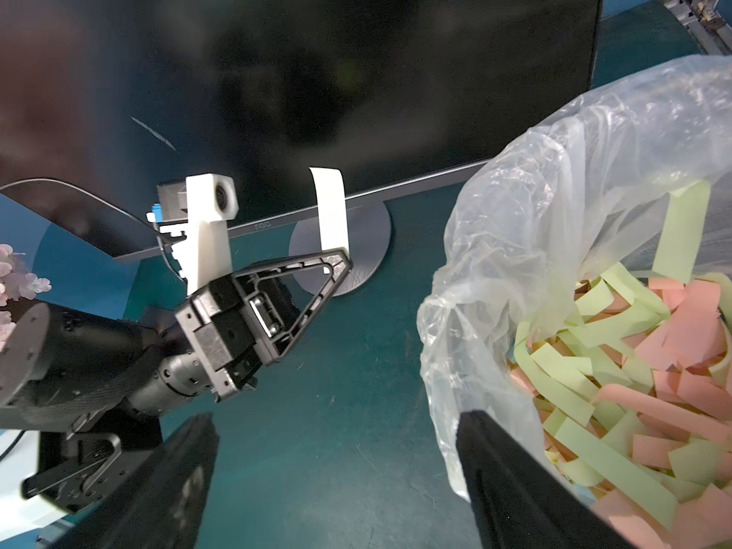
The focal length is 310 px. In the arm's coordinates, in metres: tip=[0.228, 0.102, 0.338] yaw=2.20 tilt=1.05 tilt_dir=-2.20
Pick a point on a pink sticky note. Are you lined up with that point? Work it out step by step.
Pink sticky note: pixel (652, 449)
Going straight down, the gripper lands at: (469, 442)
Offset right in the image ≈ 0.132 m
Offset up in the image ≈ -0.005 m
Image right, in the arm's axes = (cos(yaw), sin(yaw)) = (cos(2.20), sin(2.20)) = (-0.589, 0.808)
Image up, in the arm's axes = (-sin(yaw), cos(yaw)) = (-0.808, -0.589)
Move = offset right × image right + offset up × image up = 0.132 × (-0.589, 0.808) + (-0.005) × (-0.808, -0.589) = (-0.074, 0.110) m
Target = tip + move = (0.228, 0.102) + (-0.074, 0.110) = (0.154, 0.212) m
Length of the move = √((-0.074)² + 0.110²) = 0.133 m
Lined up (within 0.02 m)? 0.133 ≥ 0.02, so no
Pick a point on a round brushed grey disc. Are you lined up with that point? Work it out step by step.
Round brushed grey disc: pixel (368, 243)
Going straight down, the gripper lands at: (469, 442)
Offset right in the image ≈ -0.100 m
Offset up in the image ≈ 0.269 m
Image right, in the arm's axes = (cos(yaw), sin(yaw)) = (cos(2.20), sin(2.20)) = (-0.589, 0.808)
Image up, in the arm's axes = (-sin(yaw), cos(yaw)) = (-0.808, -0.589)
Move = offset right × image right + offset up × image up = -0.100 × (-0.589, 0.808) + 0.269 × (-0.808, -0.589) = (-0.158, -0.239) m
Target = tip + move = (0.228, 0.102) + (-0.158, -0.239) = (0.070, -0.137) m
Length of the move = √((-0.158)² + (-0.239)²) = 0.287 m
Lined up (within 0.02 m)? 0.287 ≥ 0.02, so no
